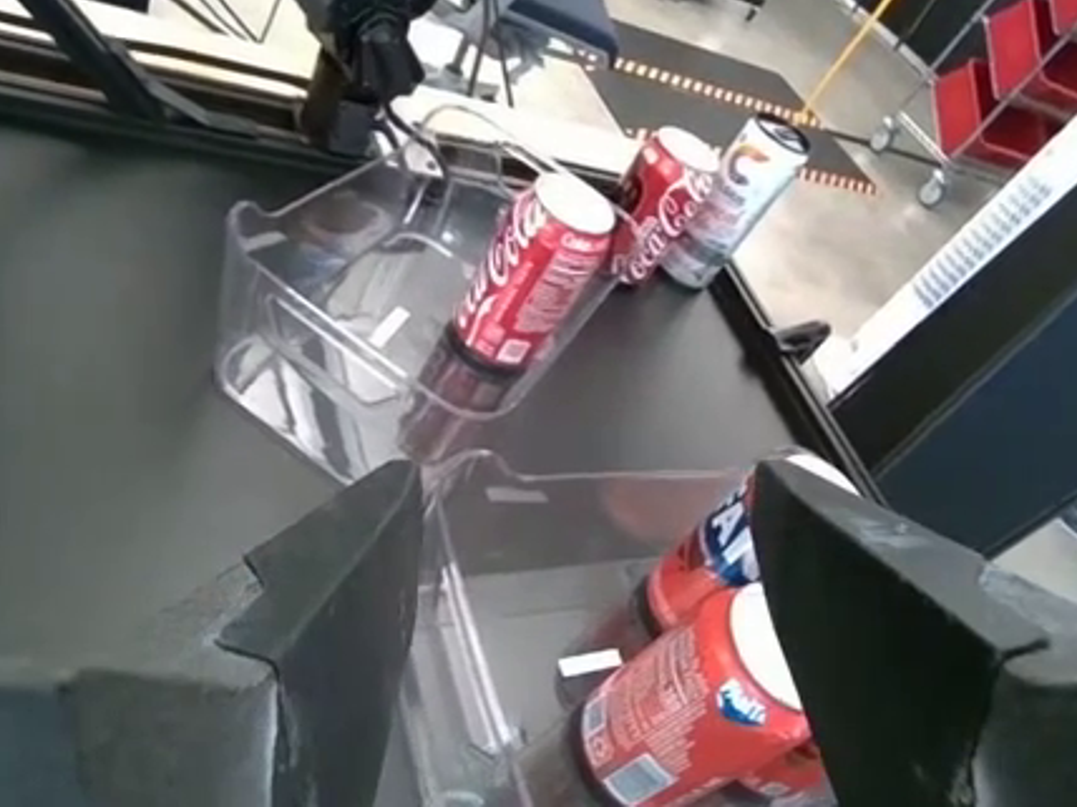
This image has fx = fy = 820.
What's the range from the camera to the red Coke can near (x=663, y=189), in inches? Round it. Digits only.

25

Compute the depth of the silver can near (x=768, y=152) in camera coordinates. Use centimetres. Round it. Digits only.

63

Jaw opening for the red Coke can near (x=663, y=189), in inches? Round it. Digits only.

2

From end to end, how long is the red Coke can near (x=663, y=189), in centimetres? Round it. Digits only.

12

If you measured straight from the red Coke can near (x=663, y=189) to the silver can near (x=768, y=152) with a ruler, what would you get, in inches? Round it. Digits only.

4

